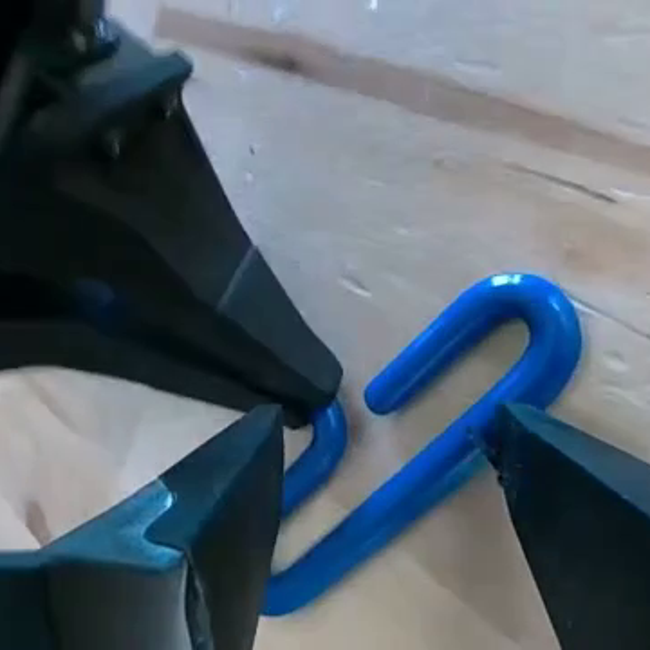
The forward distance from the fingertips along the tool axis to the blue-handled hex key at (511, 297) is 13 mm.
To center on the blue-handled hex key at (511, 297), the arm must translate right.
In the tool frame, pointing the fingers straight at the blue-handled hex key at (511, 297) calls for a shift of 23 mm right and 21 mm up.
